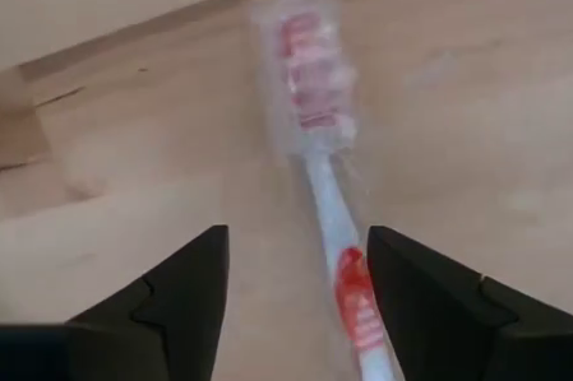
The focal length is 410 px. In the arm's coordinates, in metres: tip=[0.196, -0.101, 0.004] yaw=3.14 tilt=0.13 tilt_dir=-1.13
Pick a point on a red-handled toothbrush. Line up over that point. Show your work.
Red-handled toothbrush: pixel (331, 212)
Spot straight below the gripper: (299, 221)
Offset right in the picture: about 0.009 m
Offset up in the picture: about 0.004 m
Picture right, in the arm's axes = (cos(yaw), sin(yaw)) = (cos(3.14), sin(3.14)) = (-1.000, 0.002)
Picture up, in the arm's axes = (-sin(yaw), cos(yaw)) = (-0.002, -1.000)
Move = offset right * picture right + offset up * picture up = 0.009 * (-1.000, 0.002) + 0.004 * (-0.002, -1.000) = (-0.009, -0.004) m
New position = tip + move = (0.196, -0.101) + (-0.009, -0.004) = (0.187, -0.105) m
Distance to move = sqrt((-0.009)^2 + (-0.004)^2) = 0.010 m
Lined up to begin with (within 0.02 m)? 0.010 < 0.02, so yes
